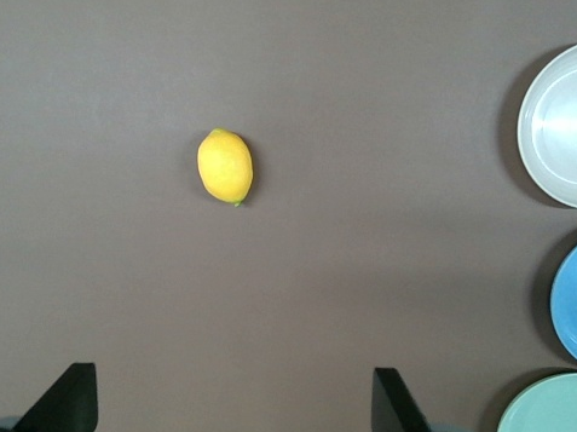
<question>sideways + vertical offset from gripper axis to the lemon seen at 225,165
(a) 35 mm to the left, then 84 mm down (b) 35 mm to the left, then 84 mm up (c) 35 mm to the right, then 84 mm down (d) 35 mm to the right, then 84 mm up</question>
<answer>b</answer>
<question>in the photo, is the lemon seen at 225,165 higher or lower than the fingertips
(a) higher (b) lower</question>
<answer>a</answer>
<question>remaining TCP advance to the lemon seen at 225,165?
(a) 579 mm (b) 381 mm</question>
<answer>b</answer>
